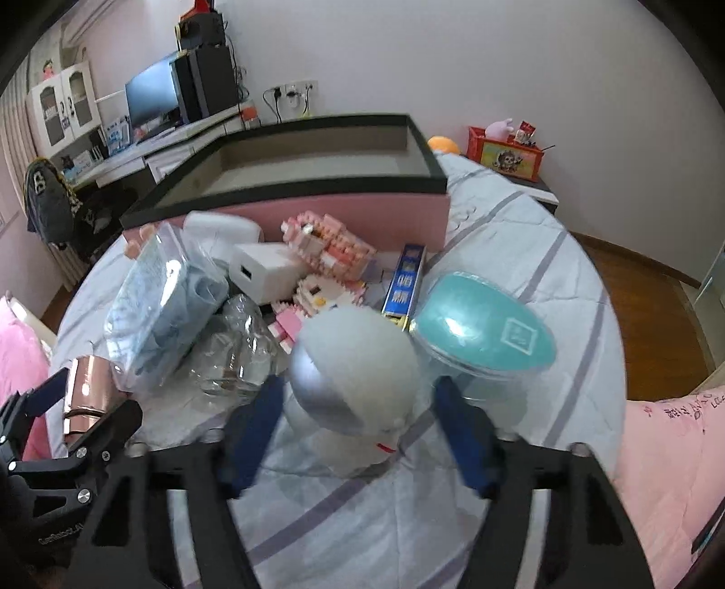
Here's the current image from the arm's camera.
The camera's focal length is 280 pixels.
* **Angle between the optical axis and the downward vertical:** 43°
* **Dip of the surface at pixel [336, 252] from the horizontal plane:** 36°
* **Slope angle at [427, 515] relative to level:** 0°
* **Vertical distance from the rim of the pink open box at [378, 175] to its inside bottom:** 53 mm
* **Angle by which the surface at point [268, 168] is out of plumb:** 89°
